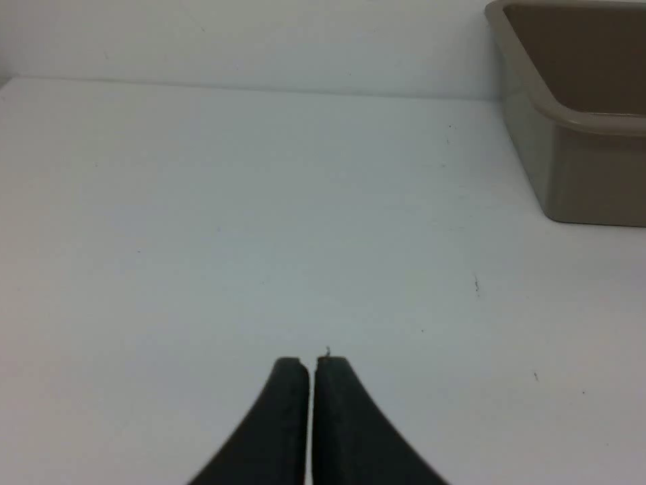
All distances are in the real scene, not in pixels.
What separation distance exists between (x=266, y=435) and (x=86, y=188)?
372 millimetres

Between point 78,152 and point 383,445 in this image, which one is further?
point 78,152

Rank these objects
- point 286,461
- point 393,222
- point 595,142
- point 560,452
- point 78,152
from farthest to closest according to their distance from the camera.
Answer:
1. point 78,152
2. point 393,222
3. point 595,142
4. point 560,452
5. point 286,461

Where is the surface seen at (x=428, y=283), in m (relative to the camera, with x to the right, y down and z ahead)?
(0.063, 0.025, 0.368)

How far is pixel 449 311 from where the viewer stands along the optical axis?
1.150 feet

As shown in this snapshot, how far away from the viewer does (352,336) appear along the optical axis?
1.072 ft

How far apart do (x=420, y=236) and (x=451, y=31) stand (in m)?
0.226

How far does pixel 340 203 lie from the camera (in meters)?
0.428

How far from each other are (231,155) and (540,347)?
0.262m

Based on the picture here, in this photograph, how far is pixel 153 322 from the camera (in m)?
0.322

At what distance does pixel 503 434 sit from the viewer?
28.8 cm

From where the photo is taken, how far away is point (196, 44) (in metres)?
0.540

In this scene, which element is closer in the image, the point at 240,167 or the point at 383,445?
the point at 383,445

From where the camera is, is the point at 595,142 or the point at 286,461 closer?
the point at 286,461

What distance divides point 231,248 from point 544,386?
19.4 cm

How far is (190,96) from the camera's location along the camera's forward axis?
21.44 inches

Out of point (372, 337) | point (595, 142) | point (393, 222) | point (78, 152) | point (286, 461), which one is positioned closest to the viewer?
point (286, 461)

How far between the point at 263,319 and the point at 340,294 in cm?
5.0

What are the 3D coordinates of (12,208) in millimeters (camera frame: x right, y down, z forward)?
(-202, -22, 390)

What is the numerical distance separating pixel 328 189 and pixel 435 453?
0.218 metres

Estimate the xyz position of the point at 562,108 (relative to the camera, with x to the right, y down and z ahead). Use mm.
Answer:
(142, -79, 370)

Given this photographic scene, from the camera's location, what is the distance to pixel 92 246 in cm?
36.7

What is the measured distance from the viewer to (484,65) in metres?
0.554
